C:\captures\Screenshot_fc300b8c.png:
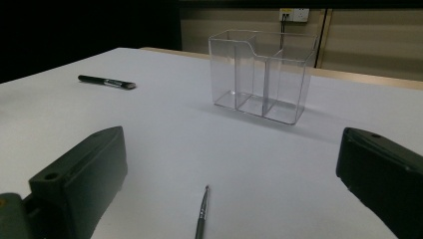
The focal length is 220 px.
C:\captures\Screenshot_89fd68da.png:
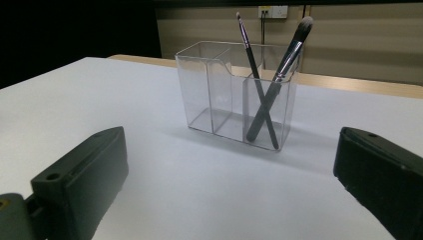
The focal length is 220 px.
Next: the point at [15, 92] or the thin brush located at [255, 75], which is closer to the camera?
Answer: thin brush located at [255, 75]
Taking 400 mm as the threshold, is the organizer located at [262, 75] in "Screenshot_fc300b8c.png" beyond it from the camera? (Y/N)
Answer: N.
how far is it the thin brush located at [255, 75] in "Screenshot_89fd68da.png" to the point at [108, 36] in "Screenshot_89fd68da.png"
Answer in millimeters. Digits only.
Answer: 1268
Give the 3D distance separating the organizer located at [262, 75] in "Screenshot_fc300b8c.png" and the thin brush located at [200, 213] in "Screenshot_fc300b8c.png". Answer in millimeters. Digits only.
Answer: 174
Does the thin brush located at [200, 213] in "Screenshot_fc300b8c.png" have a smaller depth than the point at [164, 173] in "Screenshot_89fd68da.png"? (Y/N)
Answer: Y.
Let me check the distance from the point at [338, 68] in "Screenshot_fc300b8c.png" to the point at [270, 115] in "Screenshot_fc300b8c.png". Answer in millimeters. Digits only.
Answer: 1357
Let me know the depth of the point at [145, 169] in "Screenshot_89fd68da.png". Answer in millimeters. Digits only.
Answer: 239
